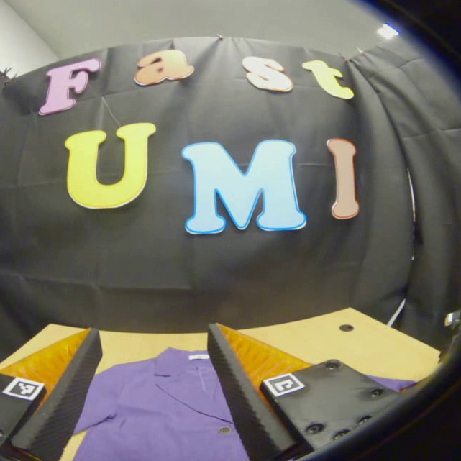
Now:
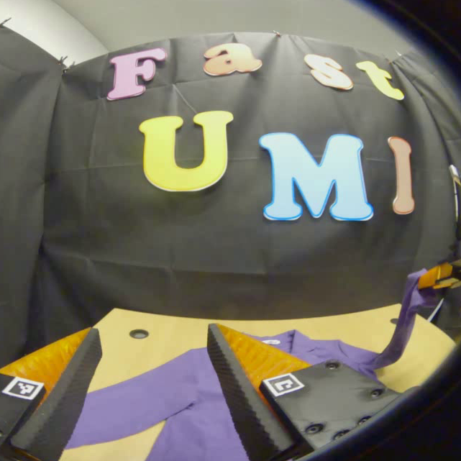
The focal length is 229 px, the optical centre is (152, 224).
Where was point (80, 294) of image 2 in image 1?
[18, 310]
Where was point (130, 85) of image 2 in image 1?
[61, 99]
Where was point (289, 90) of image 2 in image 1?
[219, 97]
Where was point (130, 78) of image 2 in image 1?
[62, 91]
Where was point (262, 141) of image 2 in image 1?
[185, 152]
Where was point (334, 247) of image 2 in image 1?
[265, 258]
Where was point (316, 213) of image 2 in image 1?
[241, 224]
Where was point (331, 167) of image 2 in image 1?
[258, 175]
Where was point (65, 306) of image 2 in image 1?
[8, 321]
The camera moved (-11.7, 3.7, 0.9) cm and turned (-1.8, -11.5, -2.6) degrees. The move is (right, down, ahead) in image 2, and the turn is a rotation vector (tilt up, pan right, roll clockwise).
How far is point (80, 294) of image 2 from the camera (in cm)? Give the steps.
Match in image 1: (18, 310)
Lens distortion: too large to triangulate
Depth by eye ≈ 95.6 cm
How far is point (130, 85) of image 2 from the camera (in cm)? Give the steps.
Match in image 1: (61, 99)
Lens distortion: too large to triangulate
Depth by eye ≈ 96.0 cm
